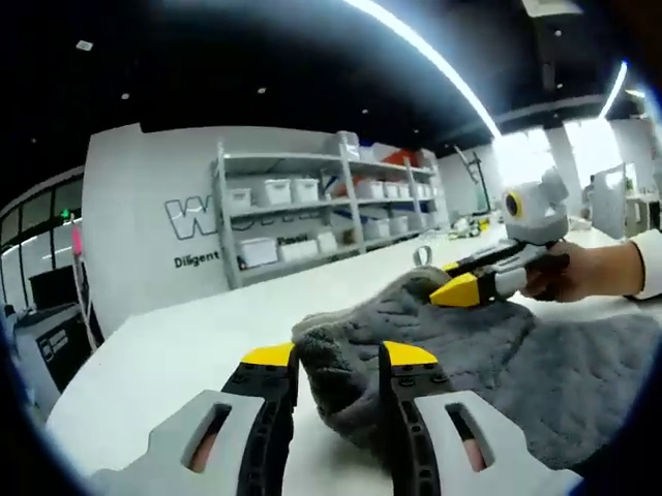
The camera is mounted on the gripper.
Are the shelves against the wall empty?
No, they hold bins.
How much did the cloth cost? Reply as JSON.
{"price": null, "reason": "can't tell from the photo"}
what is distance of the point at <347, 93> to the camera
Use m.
2.458 metres
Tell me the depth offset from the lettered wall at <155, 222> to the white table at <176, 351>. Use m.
-1.496 metres
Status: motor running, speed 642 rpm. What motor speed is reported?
The reported motor speed is 642 rpm.
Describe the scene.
A gripper with yellow-tipped fingers reaches toward a gray cloth on a white surface, while a person's hand holds another yellow-tipped gripper at the right. Behind them, metal shelves with white bins stand against a white wall with dark lettering. The ceiling is dark with bright strip lights.
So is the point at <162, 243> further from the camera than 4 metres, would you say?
no
